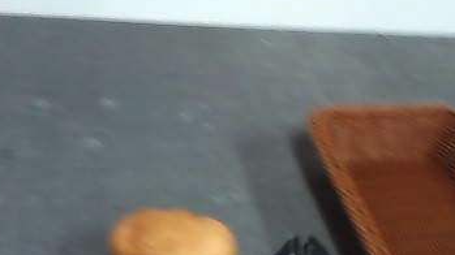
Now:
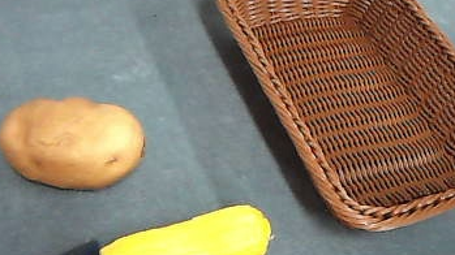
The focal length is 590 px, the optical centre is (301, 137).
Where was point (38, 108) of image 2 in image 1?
[148, 216]
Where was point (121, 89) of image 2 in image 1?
[218, 209]
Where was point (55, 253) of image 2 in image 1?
out of view
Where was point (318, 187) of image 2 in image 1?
out of view
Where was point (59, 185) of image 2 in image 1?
out of view
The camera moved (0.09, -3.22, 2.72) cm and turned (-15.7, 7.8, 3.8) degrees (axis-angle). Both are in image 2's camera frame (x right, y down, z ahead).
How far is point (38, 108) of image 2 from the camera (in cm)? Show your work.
In image 1: (148, 216)
Lens distortion: small
Without the rotation = (148, 216) rotated by (15.7, -7.8, -3.8) degrees = (59, 66)
Parallax in y = 66 - 108 = -42 px
Pixels from centre = 66 - 137 = -71 px
Depth = (focal length · move down - pixels from centre · move ahead) / parallax = (590 · (-3.22) - (-71) · 2.72) / (-42) = (-1899.8 - (-193.12)) / (-42) = -1706.68 / (-42) = 40.6 cm
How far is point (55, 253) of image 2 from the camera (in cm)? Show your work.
In image 1: out of view, so can't triangulate
Estimated depth ≈ 39.3 cm
